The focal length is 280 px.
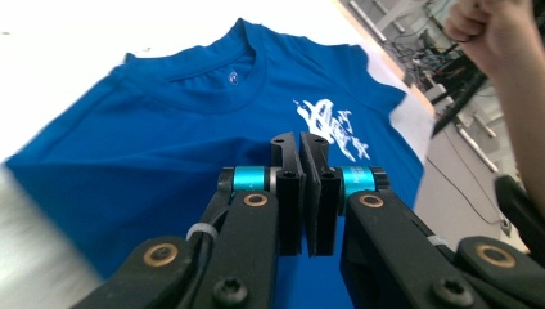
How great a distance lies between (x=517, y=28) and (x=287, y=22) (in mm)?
231

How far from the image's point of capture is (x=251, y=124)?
220 mm

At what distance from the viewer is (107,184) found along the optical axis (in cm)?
13.6

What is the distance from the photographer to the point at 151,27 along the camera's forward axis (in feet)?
0.710

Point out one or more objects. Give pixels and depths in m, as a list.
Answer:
- blue shirt (161, 142): 0.173 m

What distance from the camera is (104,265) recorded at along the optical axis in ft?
0.421

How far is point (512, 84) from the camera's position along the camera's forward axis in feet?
0.920

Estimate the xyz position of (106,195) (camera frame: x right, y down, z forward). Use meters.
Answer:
(-0.081, 0.020, 0.135)

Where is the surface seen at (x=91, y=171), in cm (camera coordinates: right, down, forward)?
(-8.6, 0.8, 13.2)

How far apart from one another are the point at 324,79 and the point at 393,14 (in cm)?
260.4

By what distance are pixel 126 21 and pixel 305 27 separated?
0.738 feet

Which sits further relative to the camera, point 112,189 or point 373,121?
point 373,121

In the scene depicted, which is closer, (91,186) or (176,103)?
(91,186)

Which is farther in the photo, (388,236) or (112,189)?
(112,189)

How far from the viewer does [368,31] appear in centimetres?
243.8

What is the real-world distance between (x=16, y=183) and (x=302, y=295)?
0.521 feet

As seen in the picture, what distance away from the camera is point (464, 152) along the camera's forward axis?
7.889 feet

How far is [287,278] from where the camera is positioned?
0.172m
